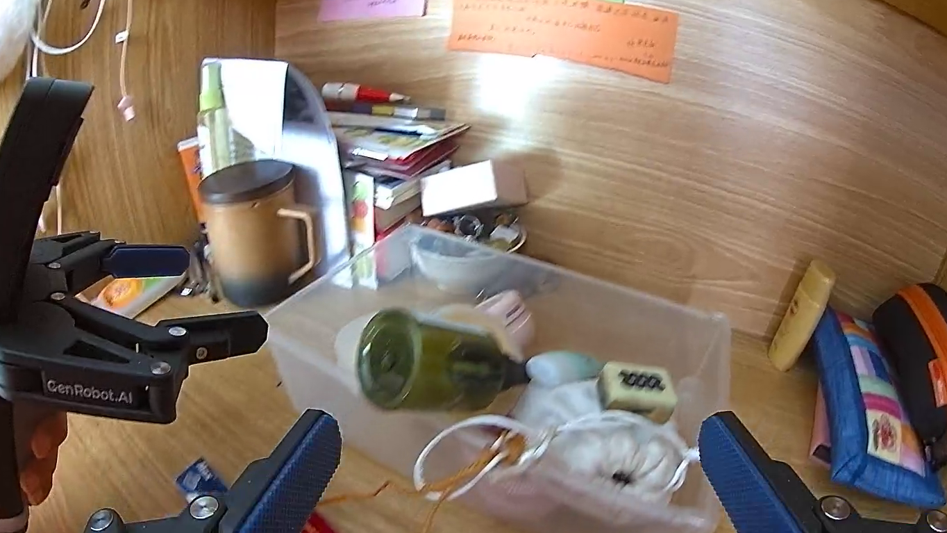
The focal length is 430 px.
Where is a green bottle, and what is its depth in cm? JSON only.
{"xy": [414, 363], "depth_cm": 15.0}
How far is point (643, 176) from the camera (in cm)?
36.0
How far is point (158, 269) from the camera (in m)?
0.19
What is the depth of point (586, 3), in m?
0.30
